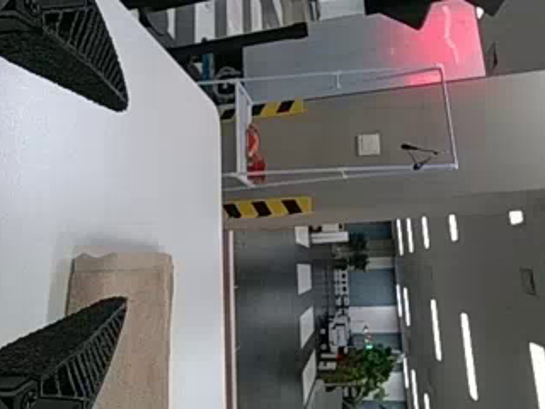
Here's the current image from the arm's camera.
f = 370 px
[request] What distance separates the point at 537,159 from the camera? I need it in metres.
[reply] About 1.94 meters
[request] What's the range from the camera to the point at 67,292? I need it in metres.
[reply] About 0.30 meters
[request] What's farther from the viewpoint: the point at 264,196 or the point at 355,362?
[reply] The point at 355,362
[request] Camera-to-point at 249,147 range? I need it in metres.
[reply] About 2.07 meters
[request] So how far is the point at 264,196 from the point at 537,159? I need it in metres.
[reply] About 1.50 meters
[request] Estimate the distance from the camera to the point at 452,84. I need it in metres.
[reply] About 2.11 meters
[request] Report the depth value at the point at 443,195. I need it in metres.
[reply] About 2.02 meters
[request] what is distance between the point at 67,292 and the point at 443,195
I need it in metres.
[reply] About 2.05 meters
